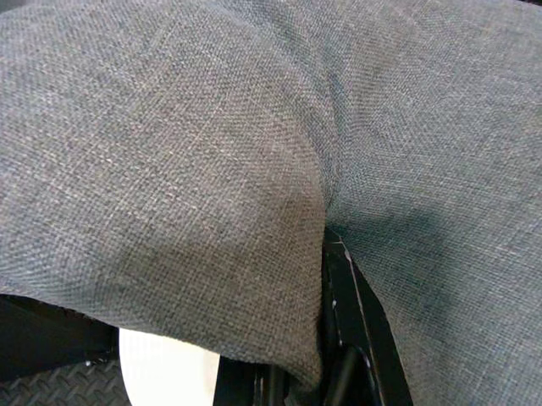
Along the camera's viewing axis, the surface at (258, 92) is 7.4 centimetres out.
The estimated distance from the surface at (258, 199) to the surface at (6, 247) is 4.2 centimetres.
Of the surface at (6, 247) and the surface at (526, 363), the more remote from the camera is the surface at (526, 363).
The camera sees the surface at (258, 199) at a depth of 6.3 centimetres.
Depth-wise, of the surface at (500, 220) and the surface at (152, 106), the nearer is the surface at (152, 106).
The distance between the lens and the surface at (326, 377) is 6.4 centimetres.
